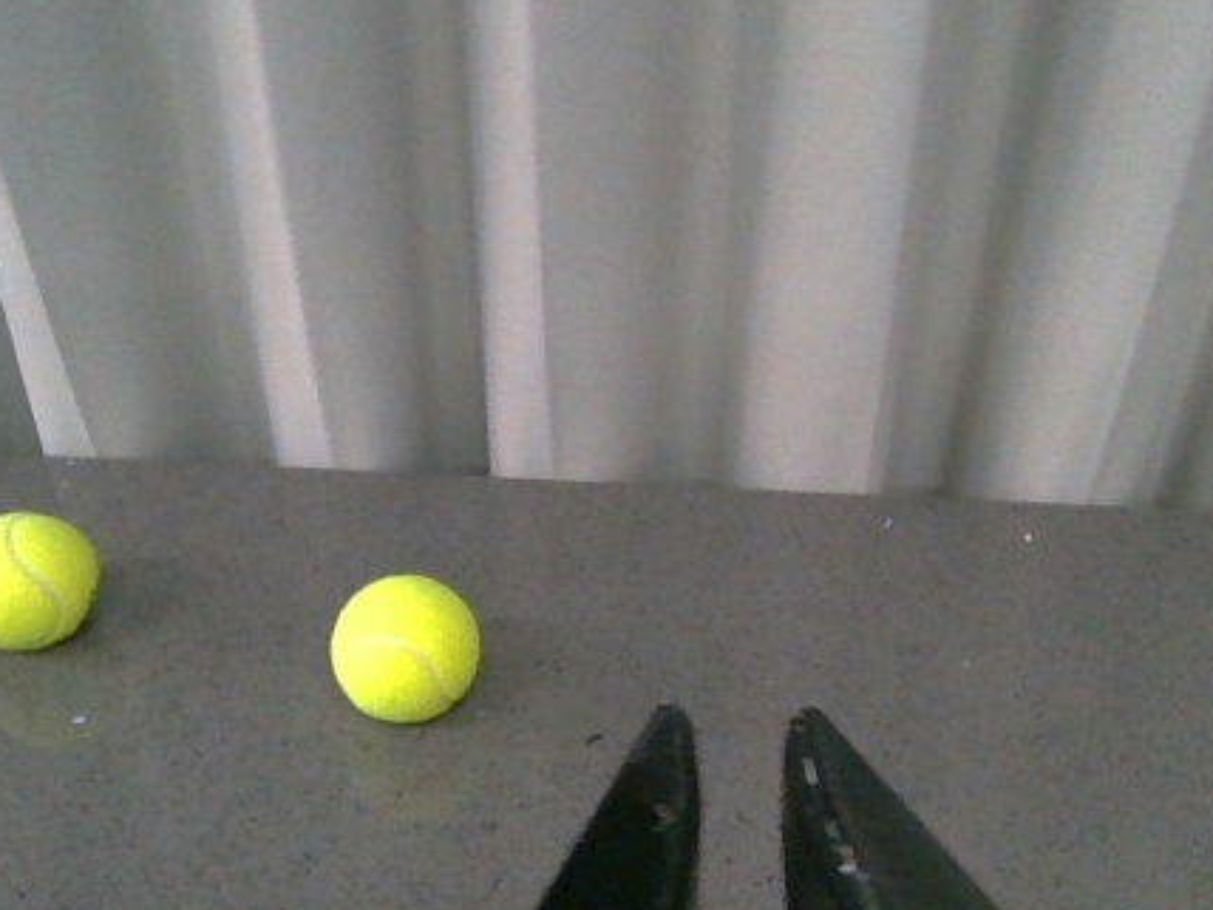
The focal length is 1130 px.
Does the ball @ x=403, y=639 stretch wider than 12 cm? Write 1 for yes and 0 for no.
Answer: 0
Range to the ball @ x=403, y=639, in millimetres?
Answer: I'd estimate 503 mm.
